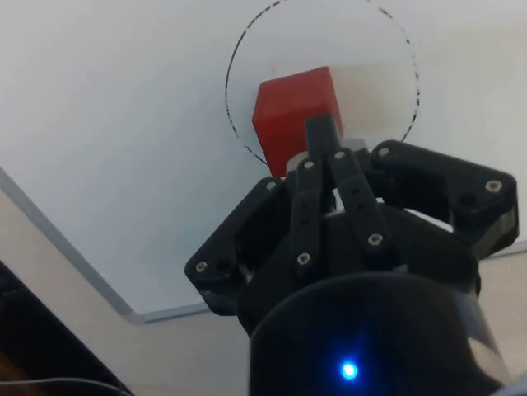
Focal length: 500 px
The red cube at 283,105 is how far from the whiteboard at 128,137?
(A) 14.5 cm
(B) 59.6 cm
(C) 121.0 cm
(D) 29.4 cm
(A) 14.5 cm
